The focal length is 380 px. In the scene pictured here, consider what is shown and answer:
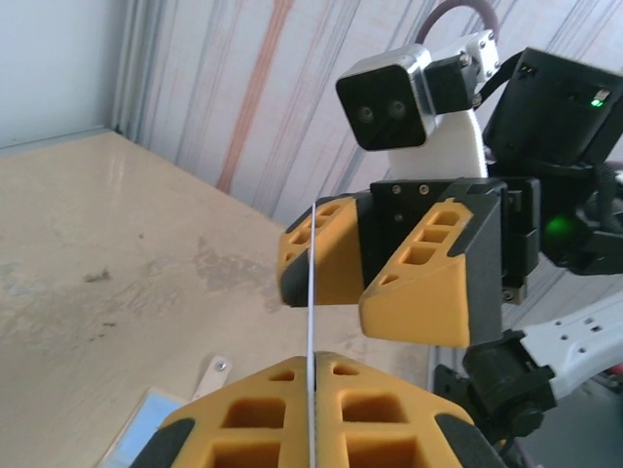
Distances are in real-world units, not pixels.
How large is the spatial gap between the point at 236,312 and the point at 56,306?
20.1 cm

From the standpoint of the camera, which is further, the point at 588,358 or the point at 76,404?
the point at 588,358

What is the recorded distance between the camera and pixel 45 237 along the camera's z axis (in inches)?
18.58

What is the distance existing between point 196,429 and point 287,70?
0.696m

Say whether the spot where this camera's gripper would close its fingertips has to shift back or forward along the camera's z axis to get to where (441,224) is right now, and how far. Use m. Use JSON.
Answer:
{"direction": "forward", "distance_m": 0.063}

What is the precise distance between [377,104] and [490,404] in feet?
1.161

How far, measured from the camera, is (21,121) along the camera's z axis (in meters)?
0.675

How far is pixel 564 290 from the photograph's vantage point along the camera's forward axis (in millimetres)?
671

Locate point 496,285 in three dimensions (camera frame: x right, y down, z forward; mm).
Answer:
(75, 21, 150)

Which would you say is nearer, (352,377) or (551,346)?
(352,377)

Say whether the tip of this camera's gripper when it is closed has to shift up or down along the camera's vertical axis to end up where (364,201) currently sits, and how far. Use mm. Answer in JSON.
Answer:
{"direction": "up", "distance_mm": 50}

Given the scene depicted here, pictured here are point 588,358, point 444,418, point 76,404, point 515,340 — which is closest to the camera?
point 444,418

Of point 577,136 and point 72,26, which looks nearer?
point 577,136

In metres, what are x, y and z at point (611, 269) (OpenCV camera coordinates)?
(0.207, 0.026, 0.255)

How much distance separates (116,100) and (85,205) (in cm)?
35.1

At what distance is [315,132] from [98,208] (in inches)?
15.18

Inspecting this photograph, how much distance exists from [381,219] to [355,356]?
35.3cm

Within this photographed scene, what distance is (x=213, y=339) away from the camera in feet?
1.467

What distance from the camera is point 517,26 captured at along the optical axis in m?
0.532

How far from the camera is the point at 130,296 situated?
0.450m

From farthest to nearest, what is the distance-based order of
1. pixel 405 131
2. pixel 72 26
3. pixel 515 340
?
1. pixel 72 26
2. pixel 515 340
3. pixel 405 131

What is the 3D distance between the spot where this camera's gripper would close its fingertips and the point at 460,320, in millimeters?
64

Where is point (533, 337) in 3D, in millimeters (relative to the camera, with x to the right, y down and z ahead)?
(242, 113, 401)

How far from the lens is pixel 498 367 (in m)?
0.397

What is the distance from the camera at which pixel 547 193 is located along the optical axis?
241 mm

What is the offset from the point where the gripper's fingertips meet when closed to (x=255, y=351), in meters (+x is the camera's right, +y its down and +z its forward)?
(-0.064, 0.110, 0.364)

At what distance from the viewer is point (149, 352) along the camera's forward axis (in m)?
0.402
